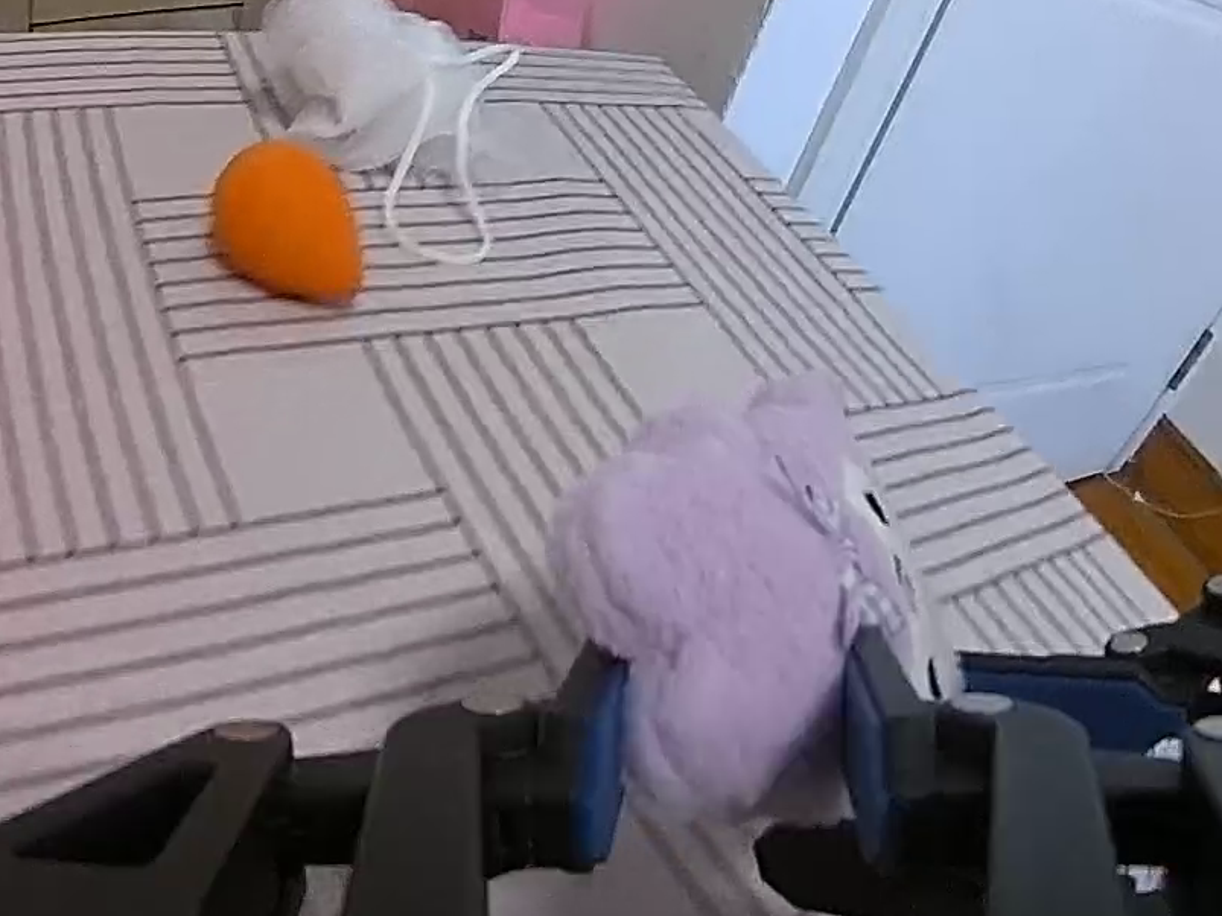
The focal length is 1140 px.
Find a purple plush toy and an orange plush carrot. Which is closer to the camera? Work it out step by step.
Purple plush toy: at (716, 606), depth ≈ 14.0 cm
Orange plush carrot: at (291, 219), depth ≈ 30.0 cm
Comparison: 14.0 < 30.0
Closer: purple plush toy
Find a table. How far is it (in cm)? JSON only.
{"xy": [257, 442], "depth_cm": 27.1}
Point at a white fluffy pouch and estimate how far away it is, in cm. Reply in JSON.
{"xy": [356, 66], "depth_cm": 35.1}
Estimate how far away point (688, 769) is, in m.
0.132
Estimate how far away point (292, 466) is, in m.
0.271
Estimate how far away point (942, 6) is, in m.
0.785
